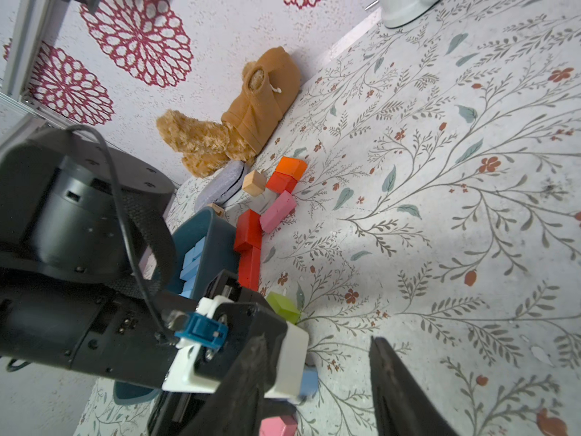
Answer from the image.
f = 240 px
What is the remaining forward travel for the fingers to reach the blue block at (309, 377)? Give it in centimeters. Answer: ~6.9 centimetres.
how do i move the hand so it points straight at the blue block at (309, 377), left/right and up/down
Give it in centimeters. Answer: Left by 0.9 centimetres; down by 12.9 centimetres.
